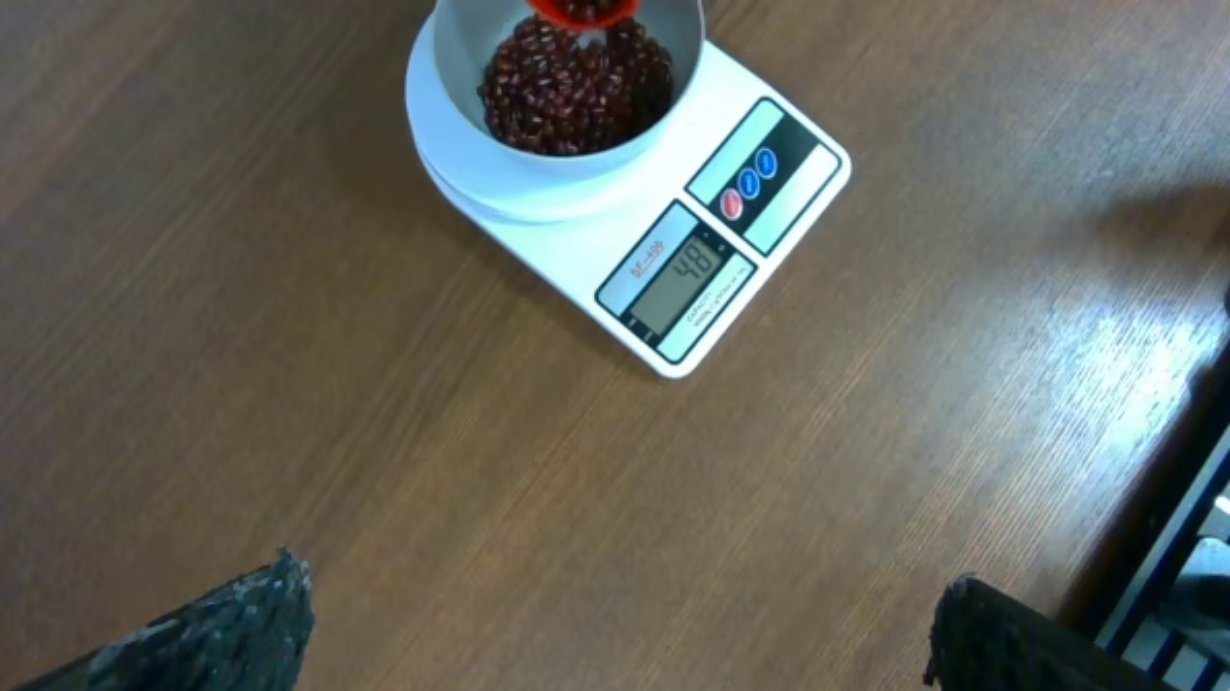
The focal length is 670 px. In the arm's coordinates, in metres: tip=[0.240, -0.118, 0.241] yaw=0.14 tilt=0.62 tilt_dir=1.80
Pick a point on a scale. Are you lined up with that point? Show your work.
Scale: pixel (657, 238)
Where the gripper would land if it went straight down: (659, 517)
Gap right in the image: about -0.001 m
Gap up in the image: about 0.141 m
Image right, in the arm's axes = (cos(yaw), sin(yaw)) = (cos(0.14), sin(0.14)) = (0.990, 0.140)
Image up, in the arm's axes = (-sin(yaw), cos(yaw)) = (-0.140, 0.990)
Move = gap right * image right + gap up * image up = -0.001 * (0.990, 0.140) + 0.141 * (-0.140, 0.990) = (-0.021, 0.139) m
Goal = tip + move = (0.240, -0.118) + (-0.021, 0.139) = (0.219, 0.021) m
Length of the move = sqrt((-0.021)^2 + 0.139^2) = 0.141 m
Lined up (within 0.02 m)? 0.141 >= 0.02, so no
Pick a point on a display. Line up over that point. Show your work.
Display: pixel (694, 267)
Where the gripper would land if it went straight down: (659, 517)
Gap right in the image: about 0.018 m
Gap up in the image: about 0.127 m
Image right, in the arm's axes = (cos(yaw), sin(yaw)) = (cos(0.14), sin(0.14)) = (0.990, 0.140)
Image up, in the arm's axes = (-sin(yaw), cos(yaw)) = (-0.140, 0.990)
Move = gap right * image right + gap up * image up = 0.018 * (0.990, 0.140) + 0.127 * (-0.140, 0.990) = (0.000, 0.128) m
Goal = tip + move = (0.240, -0.118) + (0.000, 0.128) = (0.240, 0.010) m
Length of the move = sqrt(0.000^2 + 0.128^2) = 0.128 m
Already lined up (within 0.02 m)? 0.128 >= 0.02, so no
